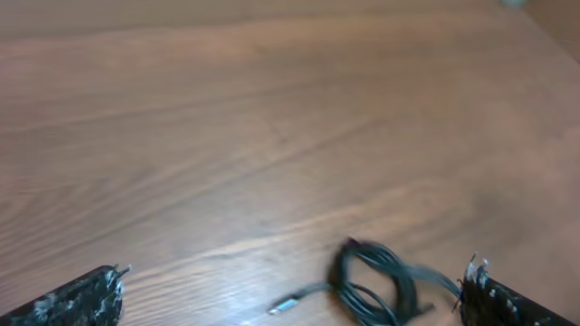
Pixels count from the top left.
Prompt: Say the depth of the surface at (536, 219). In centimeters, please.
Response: About 51.6 cm.

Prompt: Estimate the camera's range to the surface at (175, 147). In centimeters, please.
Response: About 44.5 cm.

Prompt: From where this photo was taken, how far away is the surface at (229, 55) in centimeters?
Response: About 55.3 cm.

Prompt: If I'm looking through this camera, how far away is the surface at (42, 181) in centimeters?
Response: About 38.5 cm.

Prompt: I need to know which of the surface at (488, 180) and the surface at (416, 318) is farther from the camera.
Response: The surface at (488, 180).

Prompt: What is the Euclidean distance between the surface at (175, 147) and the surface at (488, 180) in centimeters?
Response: About 46.4 cm.

